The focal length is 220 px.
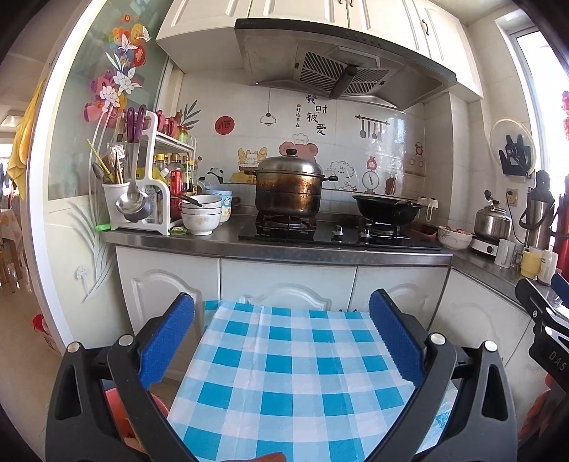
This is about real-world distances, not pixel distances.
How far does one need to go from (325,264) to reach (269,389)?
1.268ft

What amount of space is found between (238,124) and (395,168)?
89.6cm

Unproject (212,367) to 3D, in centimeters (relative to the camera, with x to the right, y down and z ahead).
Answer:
(-14.1, 28.1, 37.1)

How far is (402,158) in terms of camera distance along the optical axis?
1067 mm

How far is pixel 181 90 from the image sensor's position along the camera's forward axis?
955 millimetres

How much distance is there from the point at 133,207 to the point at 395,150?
126.4 centimetres

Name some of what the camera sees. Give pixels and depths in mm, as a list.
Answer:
- checked tabletop (291,373): 384 mm

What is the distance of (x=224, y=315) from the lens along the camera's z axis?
567 millimetres

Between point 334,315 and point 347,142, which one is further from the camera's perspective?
point 347,142

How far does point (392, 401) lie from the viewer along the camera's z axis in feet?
0.96

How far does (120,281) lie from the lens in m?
0.71

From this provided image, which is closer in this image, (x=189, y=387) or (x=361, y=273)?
(x=189, y=387)

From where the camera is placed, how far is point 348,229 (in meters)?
0.86

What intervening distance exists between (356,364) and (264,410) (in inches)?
9.49

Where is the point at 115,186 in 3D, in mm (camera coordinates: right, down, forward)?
(-469, -128, 477)

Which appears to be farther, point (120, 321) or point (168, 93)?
point (168, 93)

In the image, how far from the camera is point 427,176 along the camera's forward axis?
1.05 meters

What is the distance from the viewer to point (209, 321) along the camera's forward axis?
0.57 meters
